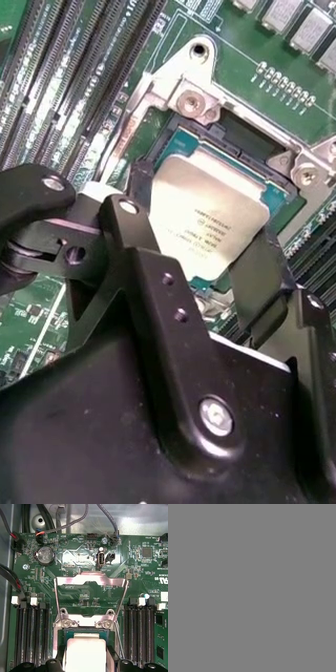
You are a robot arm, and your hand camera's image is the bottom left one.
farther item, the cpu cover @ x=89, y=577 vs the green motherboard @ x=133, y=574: The green motherboard.
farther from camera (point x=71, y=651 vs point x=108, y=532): Point x=108, y=532.
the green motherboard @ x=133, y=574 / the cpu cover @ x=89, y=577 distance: 8.2 centimeters.
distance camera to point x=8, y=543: 16.0 centimeters.
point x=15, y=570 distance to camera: 16.6 centimeters.
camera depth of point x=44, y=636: 15.7 centimeters.
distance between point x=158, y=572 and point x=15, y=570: 17.5 centimeters.
